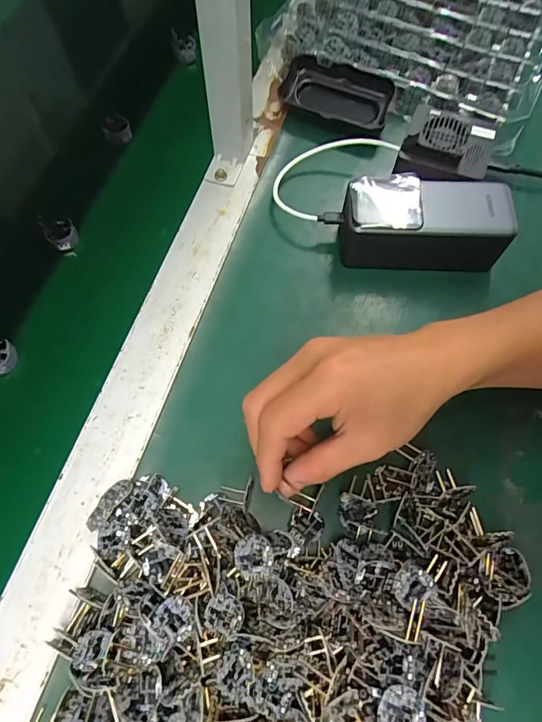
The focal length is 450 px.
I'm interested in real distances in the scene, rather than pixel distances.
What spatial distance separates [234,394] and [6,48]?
2.705 ft

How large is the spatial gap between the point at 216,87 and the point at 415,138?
0.174m

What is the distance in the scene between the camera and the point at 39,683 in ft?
0.891

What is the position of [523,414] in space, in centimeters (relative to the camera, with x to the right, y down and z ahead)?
(18.9, 4.0, 33.4)

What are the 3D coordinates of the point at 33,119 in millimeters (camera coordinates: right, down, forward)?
(-483, -492, 912)

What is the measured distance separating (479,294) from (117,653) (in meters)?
0.375

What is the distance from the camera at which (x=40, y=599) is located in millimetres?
288

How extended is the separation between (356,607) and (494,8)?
0.571 meters

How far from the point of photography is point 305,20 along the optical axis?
0.453m

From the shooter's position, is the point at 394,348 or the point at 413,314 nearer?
the point at 394,348

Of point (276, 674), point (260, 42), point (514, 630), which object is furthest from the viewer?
point (260, 42)

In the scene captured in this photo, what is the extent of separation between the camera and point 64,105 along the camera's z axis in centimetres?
85.7

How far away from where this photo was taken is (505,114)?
1.403 ft

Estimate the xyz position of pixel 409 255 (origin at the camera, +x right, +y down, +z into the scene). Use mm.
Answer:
(114, -87, 369)

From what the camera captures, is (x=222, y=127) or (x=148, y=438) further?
(x=222, y=127)

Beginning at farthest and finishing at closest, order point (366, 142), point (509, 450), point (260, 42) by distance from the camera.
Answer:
point (260, 42) → point (366, 142) → point (509, 450)

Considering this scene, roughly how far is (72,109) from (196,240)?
2.233 ft

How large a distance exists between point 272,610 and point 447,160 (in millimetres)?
372

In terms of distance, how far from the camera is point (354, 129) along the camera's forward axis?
0.438 m

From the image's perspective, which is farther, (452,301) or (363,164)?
(363,164)

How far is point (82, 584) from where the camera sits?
0.292 meters

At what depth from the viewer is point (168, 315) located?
365mm

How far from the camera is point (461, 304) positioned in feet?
1.266
